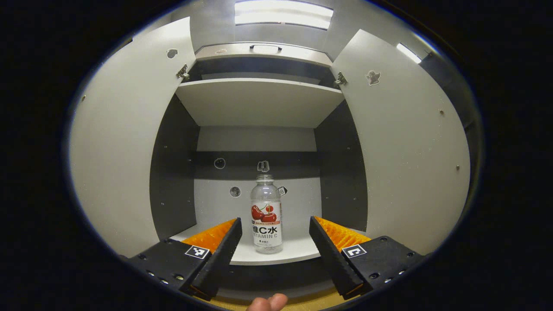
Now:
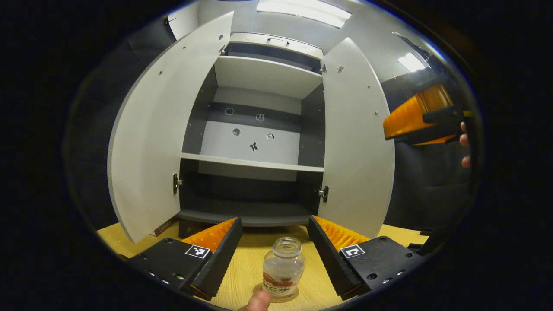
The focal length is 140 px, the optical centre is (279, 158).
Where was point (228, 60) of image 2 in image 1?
[197, 87]
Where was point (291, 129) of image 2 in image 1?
[307, 174]
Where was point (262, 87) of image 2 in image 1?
[257, 121]
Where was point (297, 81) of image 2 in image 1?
[305, 105]
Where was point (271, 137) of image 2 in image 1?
[283, 191]
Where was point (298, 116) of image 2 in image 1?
[313, 154]
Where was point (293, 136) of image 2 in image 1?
[311, 184]
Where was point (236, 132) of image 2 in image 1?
[234, 192]
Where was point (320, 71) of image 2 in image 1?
[336, 83]
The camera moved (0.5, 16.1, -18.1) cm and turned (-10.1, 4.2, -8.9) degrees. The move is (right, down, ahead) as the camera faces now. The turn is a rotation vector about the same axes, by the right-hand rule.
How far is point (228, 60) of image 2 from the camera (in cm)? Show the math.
In image 1: (197, 87)
Lens distortion: too large to triangulate
Depth by eye ≈ 39.3 cm
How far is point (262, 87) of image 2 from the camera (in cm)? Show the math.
In image 1: (257, 121)
Lens distortion: too large to triangulate
Depth by eye ≈ 63.5 cm
